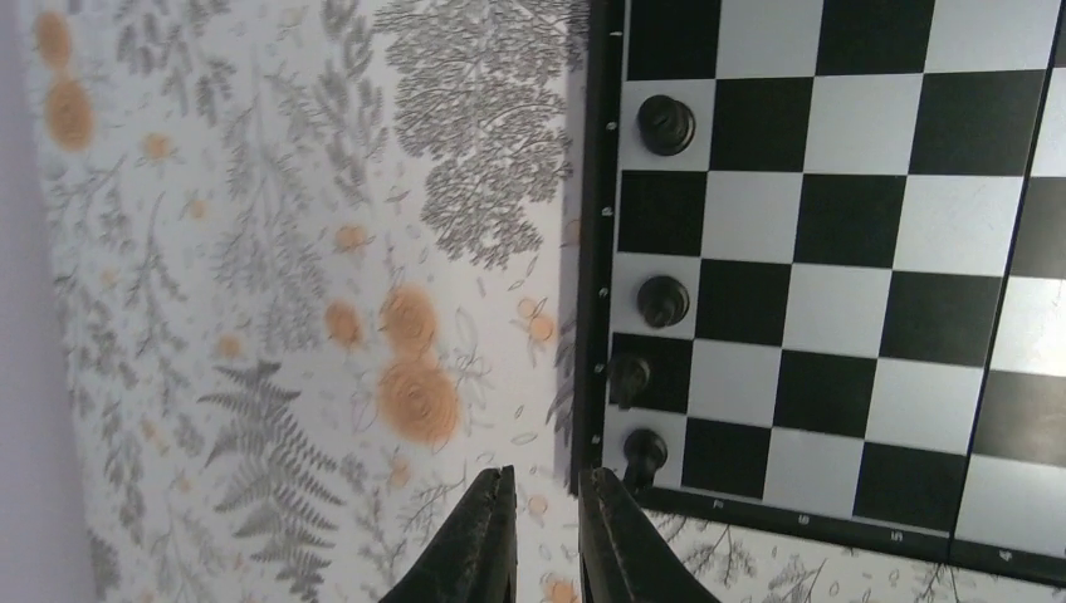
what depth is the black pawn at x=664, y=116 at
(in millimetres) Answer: 194
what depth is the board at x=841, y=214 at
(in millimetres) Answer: 185
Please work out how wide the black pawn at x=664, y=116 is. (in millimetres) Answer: 19
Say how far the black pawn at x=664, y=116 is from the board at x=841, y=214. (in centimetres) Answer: 7.0
